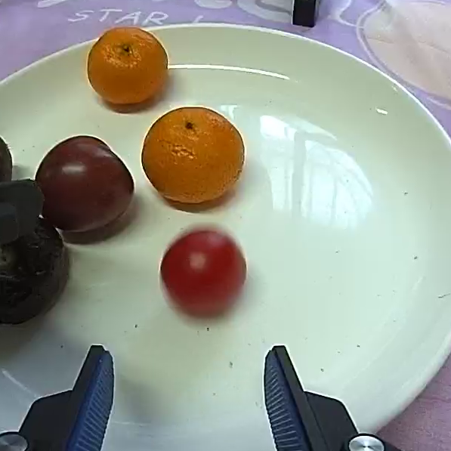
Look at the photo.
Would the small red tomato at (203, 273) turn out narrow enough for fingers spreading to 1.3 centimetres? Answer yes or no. no
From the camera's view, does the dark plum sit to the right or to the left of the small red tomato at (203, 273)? left
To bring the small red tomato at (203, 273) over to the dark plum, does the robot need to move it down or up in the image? up
